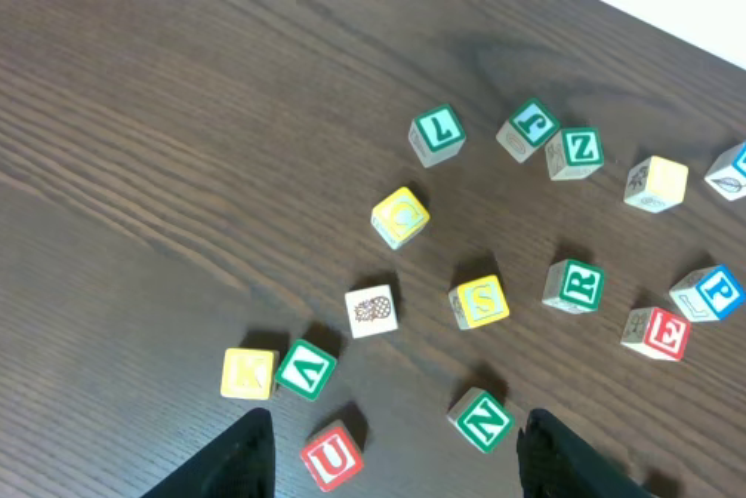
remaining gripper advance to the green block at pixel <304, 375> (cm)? 17.5 cm
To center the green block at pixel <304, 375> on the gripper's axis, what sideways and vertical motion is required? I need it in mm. left by 57 mm, down by 126 mm
